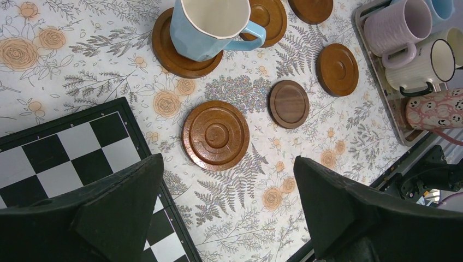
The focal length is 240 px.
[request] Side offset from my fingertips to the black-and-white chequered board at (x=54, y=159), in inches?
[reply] Left 8.1 inches
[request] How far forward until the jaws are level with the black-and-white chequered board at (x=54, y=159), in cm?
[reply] 7.0 centimetres
